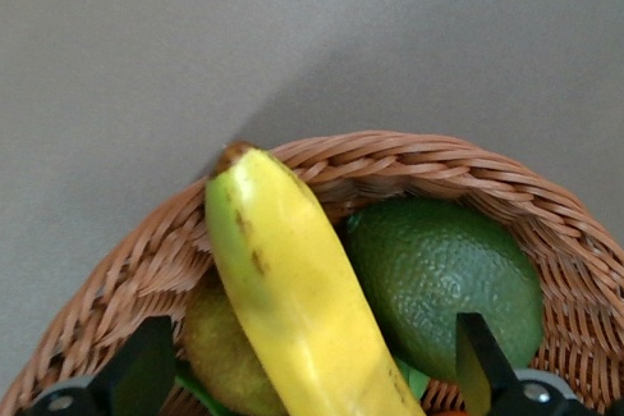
Prompt: Am I supposed to move up or down in my camera frame to point at the banana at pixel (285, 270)?
Response: up

Prompt: Am I supposed to move up or down in my camera frame to point at the wicker basket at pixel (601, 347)?
Response: down

Prompt: Where does the wicker basket sit, left or right, with respect to the gripper?
Response: right

Prompt: How much approach distance remains between the fingertips and the wicker basket?
Response: 0.036 metres

